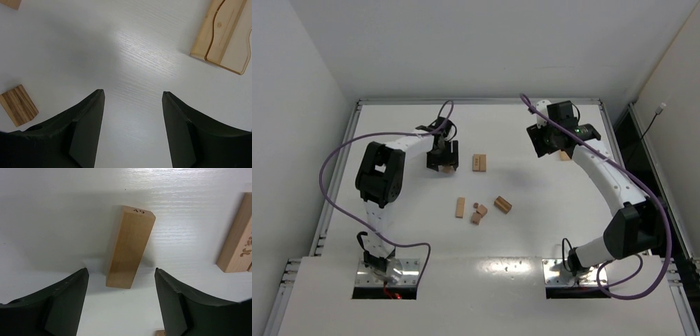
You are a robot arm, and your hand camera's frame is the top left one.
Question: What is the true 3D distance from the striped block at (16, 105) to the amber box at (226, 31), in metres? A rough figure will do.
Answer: 0.40m.

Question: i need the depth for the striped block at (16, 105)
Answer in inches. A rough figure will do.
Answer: 11in.

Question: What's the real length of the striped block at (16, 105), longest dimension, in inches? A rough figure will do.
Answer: 2in.

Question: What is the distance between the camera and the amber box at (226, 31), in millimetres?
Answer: 357mm.

